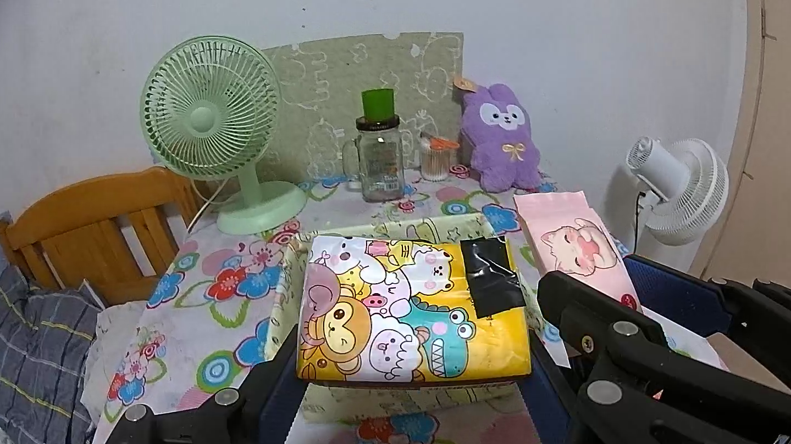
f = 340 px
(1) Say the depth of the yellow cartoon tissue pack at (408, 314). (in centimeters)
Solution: 10.4cm.
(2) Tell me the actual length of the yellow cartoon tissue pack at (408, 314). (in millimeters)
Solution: It measures roughly 72mm.
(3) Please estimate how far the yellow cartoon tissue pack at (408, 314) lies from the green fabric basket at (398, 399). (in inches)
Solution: Approximately 6.5in.
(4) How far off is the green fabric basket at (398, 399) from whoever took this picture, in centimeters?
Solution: Roughly 23.6cm from the viewpoint.
